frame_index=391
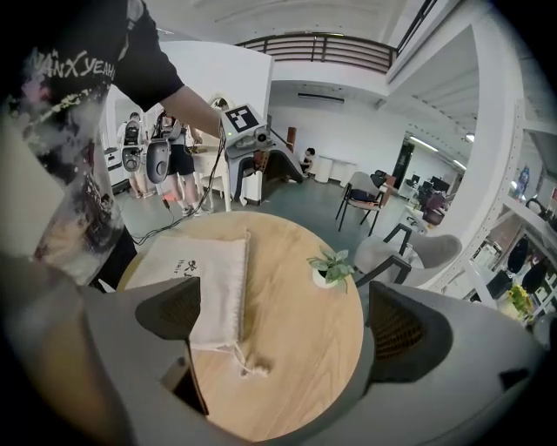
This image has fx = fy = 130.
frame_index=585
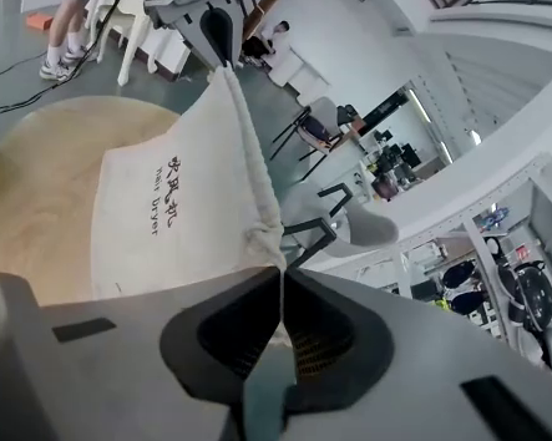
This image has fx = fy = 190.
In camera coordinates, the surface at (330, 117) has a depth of 1756 millimeters.
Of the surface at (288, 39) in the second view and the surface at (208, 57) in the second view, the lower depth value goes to the surface at (208, 57) in the second view.
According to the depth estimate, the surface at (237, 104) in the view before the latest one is 1309 millimeters from the camera.
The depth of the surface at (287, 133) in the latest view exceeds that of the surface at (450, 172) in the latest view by 1638 millimeters.
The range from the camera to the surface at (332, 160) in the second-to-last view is 3357 millimeters.
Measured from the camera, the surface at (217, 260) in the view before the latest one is 294 millimeters away.
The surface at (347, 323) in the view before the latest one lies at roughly 203 millimeters from the camera.
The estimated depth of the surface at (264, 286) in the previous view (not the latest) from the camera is 264 millimeters.
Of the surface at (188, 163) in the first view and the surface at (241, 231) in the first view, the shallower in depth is the surface at (241, 231) in the first view.
